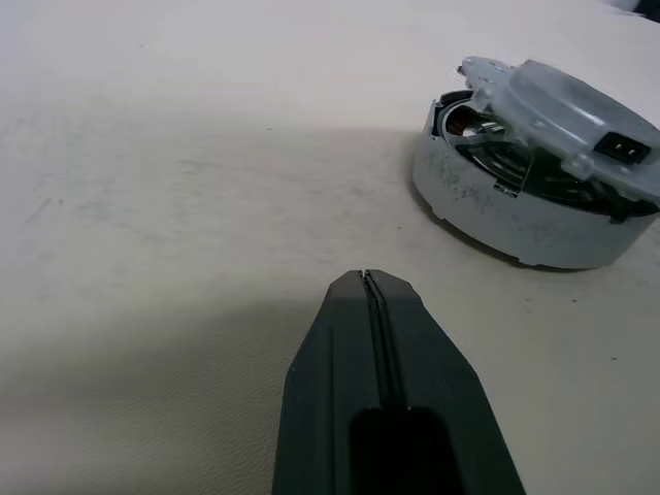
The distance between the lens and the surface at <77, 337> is 10 centimeters.
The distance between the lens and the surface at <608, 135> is 11 centimeters.
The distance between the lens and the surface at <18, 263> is 11 centimeters.
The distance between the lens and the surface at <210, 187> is 15 centimeters.
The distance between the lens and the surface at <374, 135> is 19 centimeters.
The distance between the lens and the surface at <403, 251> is 14 centimeters.
